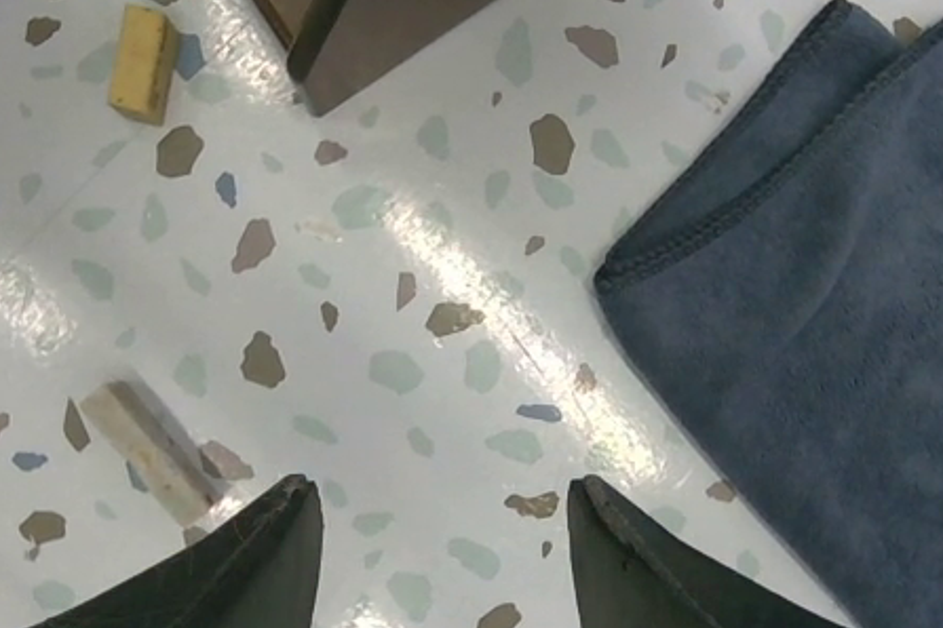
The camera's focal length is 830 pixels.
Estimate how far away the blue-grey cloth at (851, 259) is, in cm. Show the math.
Actual span ≈ 21.7 cm
Edges: (851, 5), (851, 612)
Span in the image = 612 - 5 = 607 px
Depth = focal length · actual span / span in the image = 830 · 21.7 / 607 = 29.7 cm
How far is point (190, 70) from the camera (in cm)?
28.4
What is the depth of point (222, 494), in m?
0.296
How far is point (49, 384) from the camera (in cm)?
28.9
